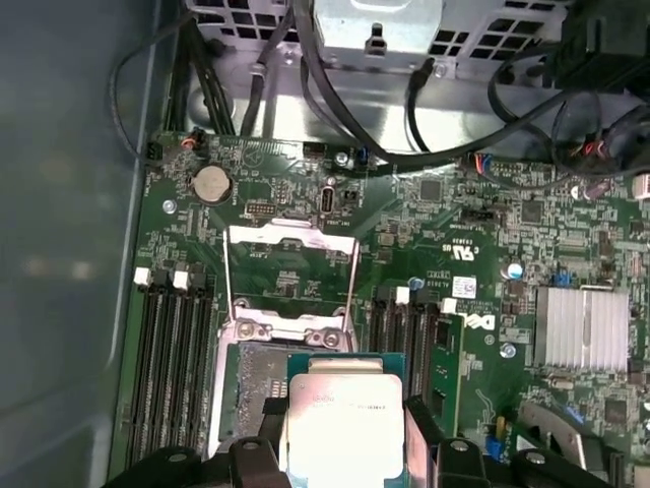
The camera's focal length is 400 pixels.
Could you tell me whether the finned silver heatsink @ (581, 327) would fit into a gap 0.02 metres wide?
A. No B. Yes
A
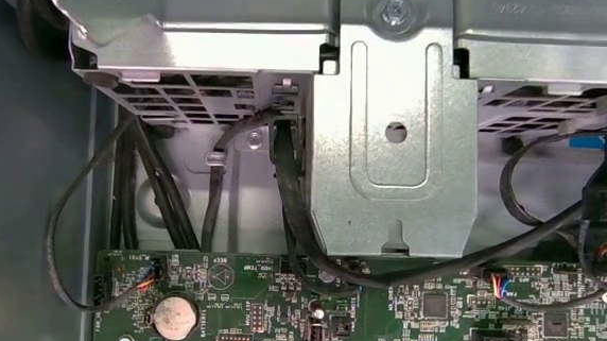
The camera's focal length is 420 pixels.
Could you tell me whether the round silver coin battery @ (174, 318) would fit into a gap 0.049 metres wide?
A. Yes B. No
A
